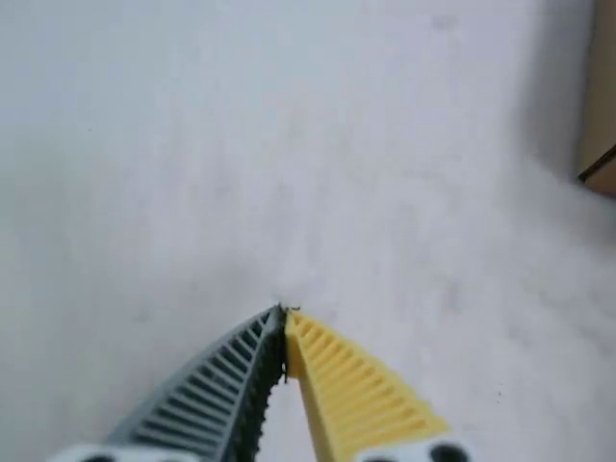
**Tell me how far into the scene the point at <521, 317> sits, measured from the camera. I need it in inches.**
7 in

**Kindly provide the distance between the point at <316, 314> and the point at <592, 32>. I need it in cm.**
21 cm

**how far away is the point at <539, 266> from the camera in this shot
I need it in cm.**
18 cm

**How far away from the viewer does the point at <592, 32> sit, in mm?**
233 mm

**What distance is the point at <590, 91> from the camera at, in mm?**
208 mm

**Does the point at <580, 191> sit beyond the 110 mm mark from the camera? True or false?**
True

